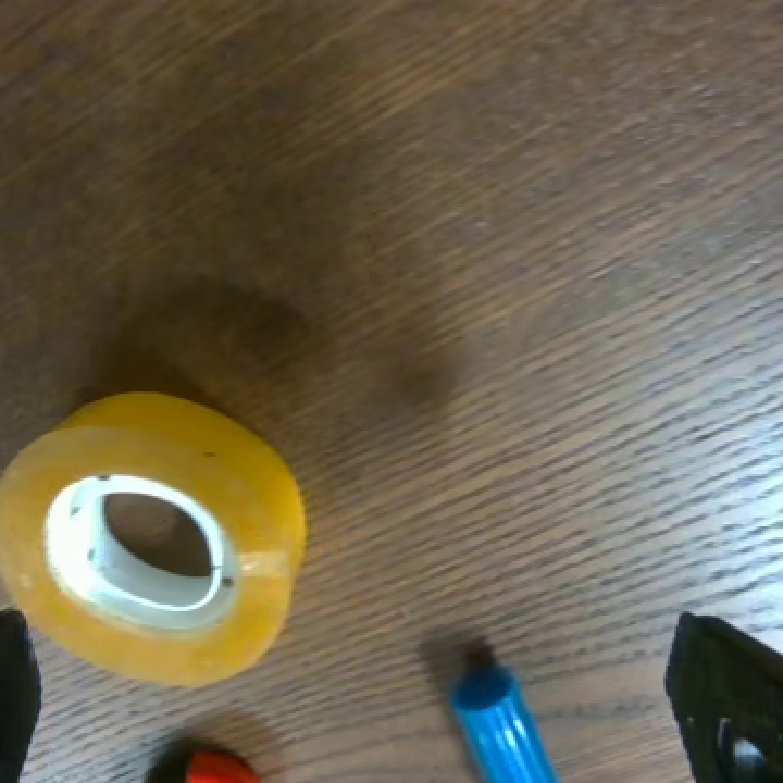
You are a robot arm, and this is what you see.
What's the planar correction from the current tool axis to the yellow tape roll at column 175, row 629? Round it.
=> Move the gripper 4cm to the left and 3cm down.
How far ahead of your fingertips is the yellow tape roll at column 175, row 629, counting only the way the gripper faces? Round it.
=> 3cm.
